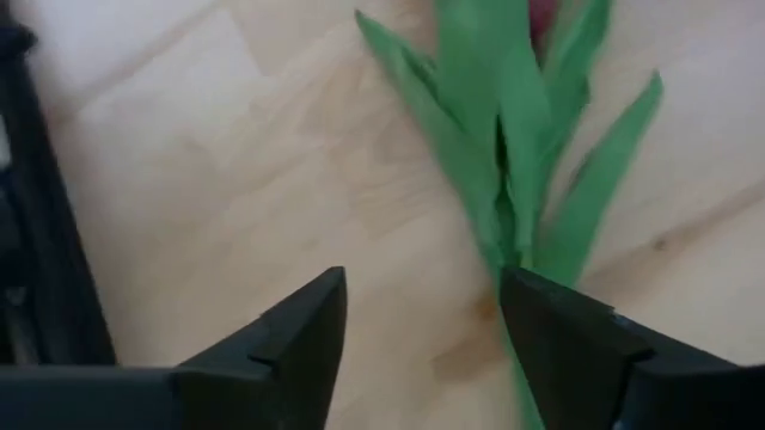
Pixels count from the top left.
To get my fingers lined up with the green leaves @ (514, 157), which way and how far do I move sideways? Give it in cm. right by 3.1cm
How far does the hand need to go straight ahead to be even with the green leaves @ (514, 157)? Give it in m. about 0.027m
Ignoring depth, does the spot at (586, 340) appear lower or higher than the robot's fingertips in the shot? lower
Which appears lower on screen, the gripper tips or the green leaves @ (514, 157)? the gripper tips
